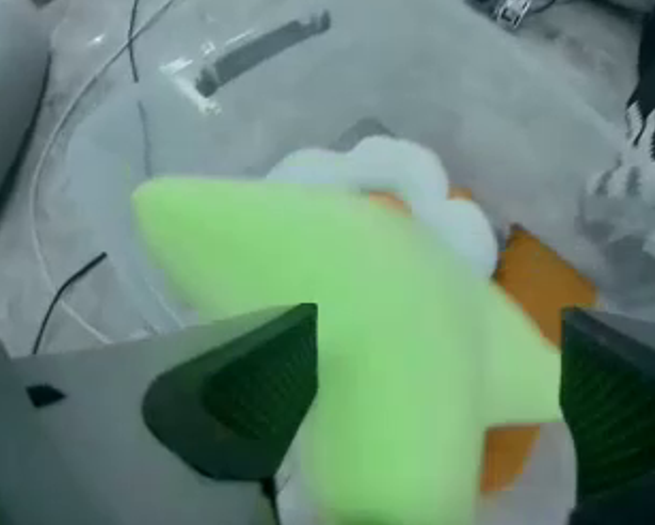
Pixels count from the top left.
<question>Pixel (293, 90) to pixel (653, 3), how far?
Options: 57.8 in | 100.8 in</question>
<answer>57.8 in</answer>
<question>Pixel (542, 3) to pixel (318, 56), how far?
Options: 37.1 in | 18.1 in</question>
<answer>37.1 in</answer>
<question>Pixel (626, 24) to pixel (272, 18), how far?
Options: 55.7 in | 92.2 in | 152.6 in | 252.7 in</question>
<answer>55.7 in</answer>
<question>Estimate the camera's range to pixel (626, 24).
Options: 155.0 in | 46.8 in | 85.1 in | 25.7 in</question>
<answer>25.7 in</answer>
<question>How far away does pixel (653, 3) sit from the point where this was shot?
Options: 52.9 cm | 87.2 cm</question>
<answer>52.9 cm</answer>
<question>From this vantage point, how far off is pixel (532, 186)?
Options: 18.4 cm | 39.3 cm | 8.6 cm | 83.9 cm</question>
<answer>39.3 cm</answer>
